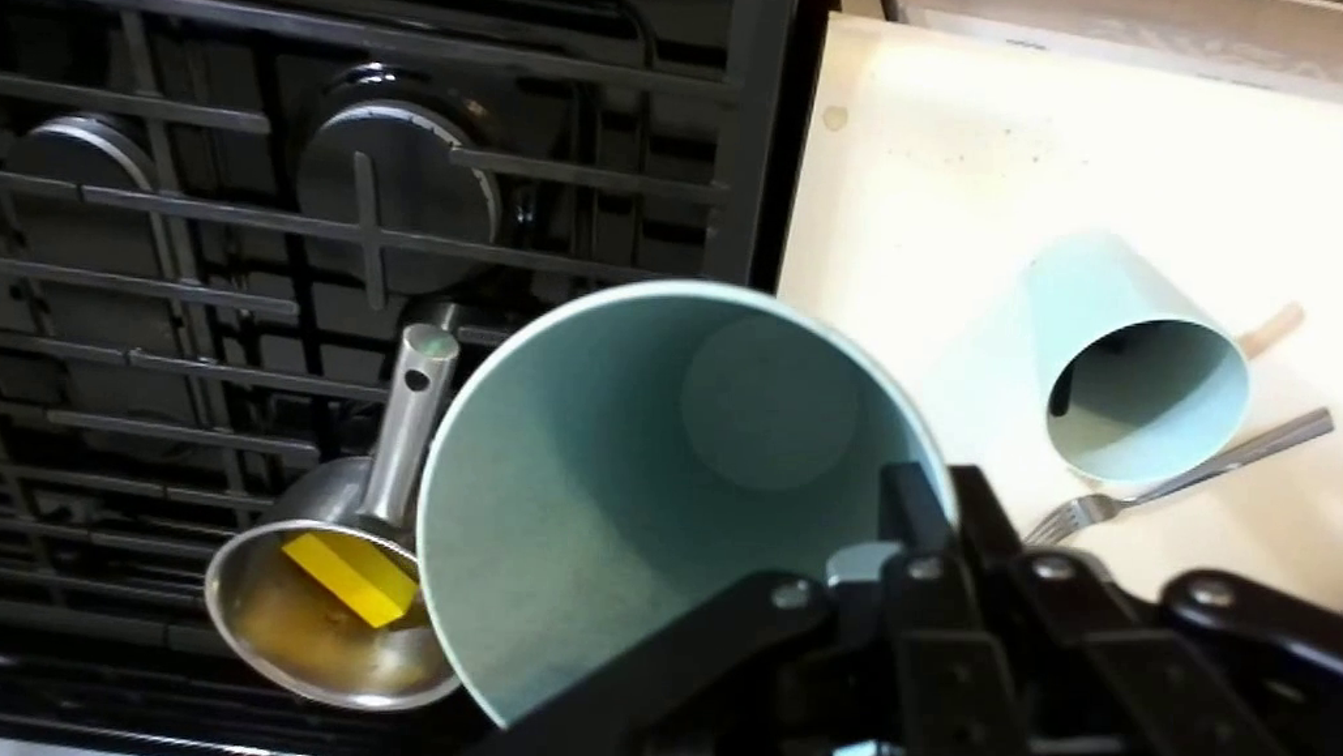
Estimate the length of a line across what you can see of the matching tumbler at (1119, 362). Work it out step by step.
True size ~ 8.7 cm
Opposite edges: (1048, 437), (1184, 295)
Size in pixels = sqrt((1184 - 1048)**2 + (437 - 295)**2) = 197 px
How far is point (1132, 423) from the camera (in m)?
0.476
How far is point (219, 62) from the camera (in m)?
0.469
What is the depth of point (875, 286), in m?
0.537
